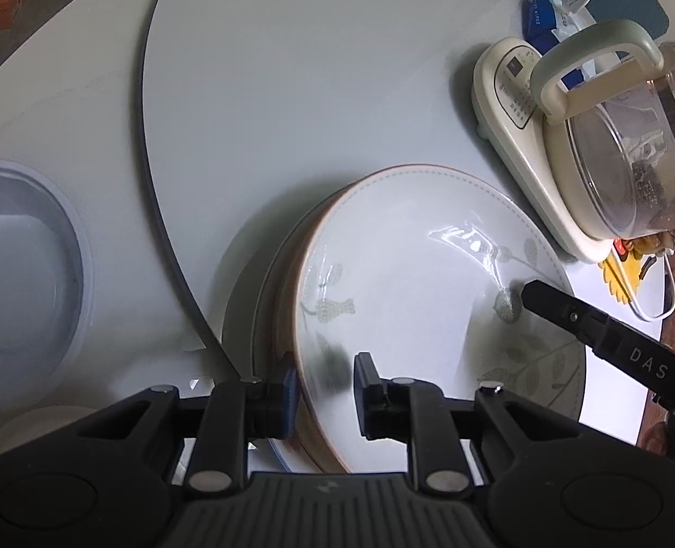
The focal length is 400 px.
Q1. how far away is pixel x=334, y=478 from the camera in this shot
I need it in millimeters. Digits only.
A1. 62

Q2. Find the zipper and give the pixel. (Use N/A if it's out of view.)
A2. N/A

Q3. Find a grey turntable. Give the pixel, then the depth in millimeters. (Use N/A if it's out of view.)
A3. x=331, y=64, 268 millimetres

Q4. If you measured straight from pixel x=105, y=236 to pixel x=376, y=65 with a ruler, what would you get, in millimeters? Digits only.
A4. 233

